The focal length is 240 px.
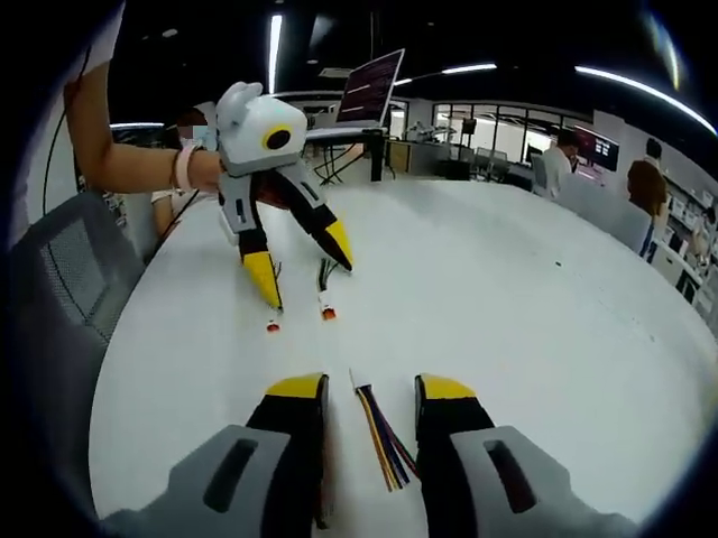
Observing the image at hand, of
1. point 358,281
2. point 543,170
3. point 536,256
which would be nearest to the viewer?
point 358,281

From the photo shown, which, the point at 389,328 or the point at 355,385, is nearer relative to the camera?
the point at 355,385

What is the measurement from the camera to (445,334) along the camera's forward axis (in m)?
0.18

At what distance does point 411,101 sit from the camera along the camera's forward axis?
15.211 feet

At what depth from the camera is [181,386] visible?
0.388 ft

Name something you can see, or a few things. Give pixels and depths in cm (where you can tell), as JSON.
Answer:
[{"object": "laptop", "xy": [370, 90], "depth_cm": 51.6}, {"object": "multi-coloured cable", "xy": [381, 437]}]

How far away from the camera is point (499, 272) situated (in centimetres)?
25.5

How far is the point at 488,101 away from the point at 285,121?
6.25 m

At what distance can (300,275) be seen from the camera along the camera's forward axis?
24.0 cm

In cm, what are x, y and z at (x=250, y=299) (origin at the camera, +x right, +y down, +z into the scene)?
(-10.8, 2.4, 20.4)

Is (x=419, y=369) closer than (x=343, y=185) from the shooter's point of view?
Yes

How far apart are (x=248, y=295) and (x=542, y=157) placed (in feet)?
7.49

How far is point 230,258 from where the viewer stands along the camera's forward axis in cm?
26.8

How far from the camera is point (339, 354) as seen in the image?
0.524 feet

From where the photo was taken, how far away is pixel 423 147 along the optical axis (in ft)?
13.91

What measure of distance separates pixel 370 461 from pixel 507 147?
5.85 m

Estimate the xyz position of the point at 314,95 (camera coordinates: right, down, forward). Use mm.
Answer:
(-1214, -4232, 4377)

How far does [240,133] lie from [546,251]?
44.8 cm
